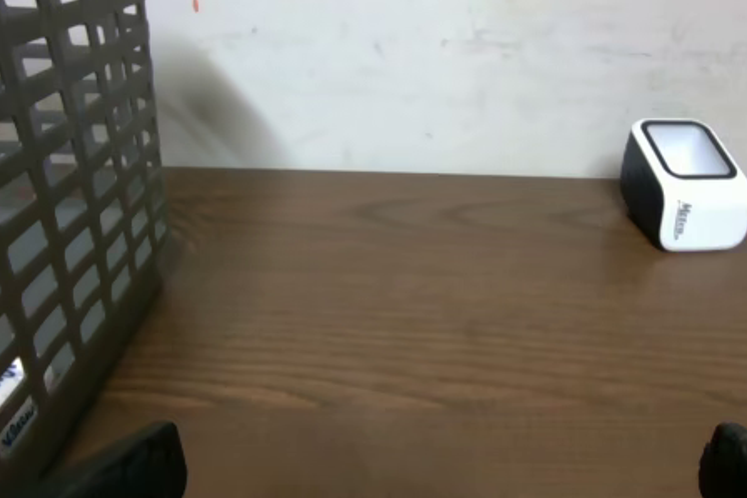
the basket @ (35, 229) sideways distance from gripper ... Left 181 millimeters
the basket @ (35, 229) forward separation from the gripper tips along the tool axis ... 149 millimeters
